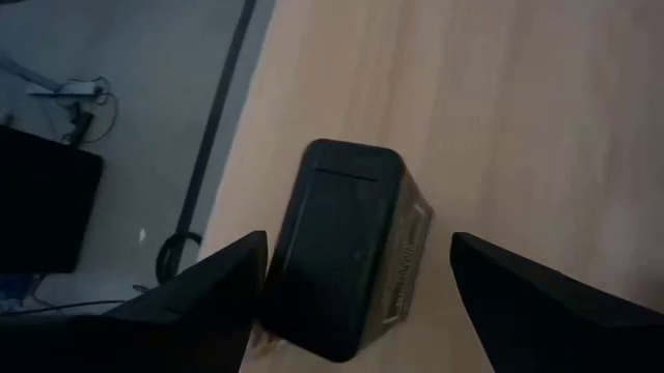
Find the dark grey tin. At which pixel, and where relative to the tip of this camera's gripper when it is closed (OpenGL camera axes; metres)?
(341,250), offset (-0.008, 0.004, 0.027)

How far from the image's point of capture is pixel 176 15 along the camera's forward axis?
1.76 metres

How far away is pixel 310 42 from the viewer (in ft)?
0.66

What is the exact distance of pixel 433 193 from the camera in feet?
0.51

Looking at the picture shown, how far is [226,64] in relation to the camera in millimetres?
1539

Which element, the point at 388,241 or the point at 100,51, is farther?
the point at 100,51

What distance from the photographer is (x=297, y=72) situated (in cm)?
20.1

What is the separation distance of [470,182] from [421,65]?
66 mm

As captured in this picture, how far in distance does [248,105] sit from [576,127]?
17.4 cm

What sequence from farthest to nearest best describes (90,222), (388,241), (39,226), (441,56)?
(90,222), (39,226), (441,56), (388,241)

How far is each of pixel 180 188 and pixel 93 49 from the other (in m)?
1.26

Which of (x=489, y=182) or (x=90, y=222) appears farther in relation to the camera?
(x=90, y=222)

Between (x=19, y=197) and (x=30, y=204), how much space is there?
0.173ft

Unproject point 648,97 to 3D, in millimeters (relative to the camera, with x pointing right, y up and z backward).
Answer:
(126, 37, -133)

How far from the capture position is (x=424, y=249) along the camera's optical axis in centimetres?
15.1

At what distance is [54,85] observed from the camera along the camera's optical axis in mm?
2004

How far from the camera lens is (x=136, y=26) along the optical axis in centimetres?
188.7

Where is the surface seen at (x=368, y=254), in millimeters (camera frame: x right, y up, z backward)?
(8, -16, -81)
